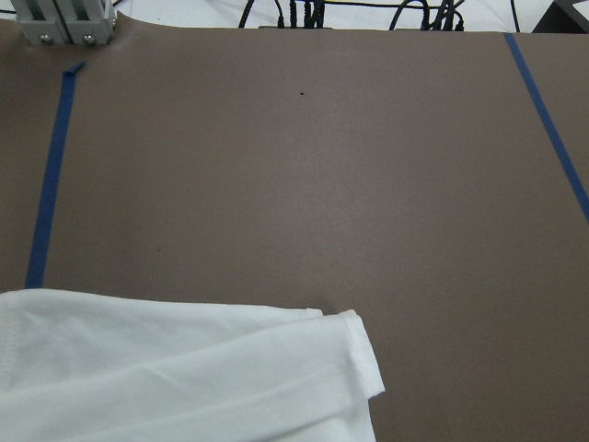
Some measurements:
Question: the depth at the surface at x=537, y=207?
a) 2302 mm
b) 329 mm
c) 1204 mm
d) 630 mm
Answer: b)

Question: What's the straight distance from the surface at x=292, y=328 over to the surface at x=568, y=301?
a) 66 mm
b) 194 mm
c) 335 mm
d) 113 mm
Answer: b)

Question: Which one is more distant from the lens: the surface at x=17, y=397 or the surface at x=538, y=376?
a) the surface at x=538, y=376
b) the surface at x=17, y=397
Answer: a)

Question: How far away does the surface at x=568, y=301 sit from the point where this was shot?
a) 295 mm
b) 184 mm
Answer: a)

Question: Give the 3D distance separating the surface at x=544, y=424 and the surface at x=538, y=376.
a) 14 mm
b) 28 mm
Answer: b)

Question: If I'm looking through this camera, how far away is the surface at x=544, y=424?
a) 568 mm
b) 380 mm
c) 255 mm
Answer: c)

Question: What's the z-distance of the surface at x=310, y=362 from the camera?
a) 255 mm
b) 124 mm
c) 526 mm
Answer: a)

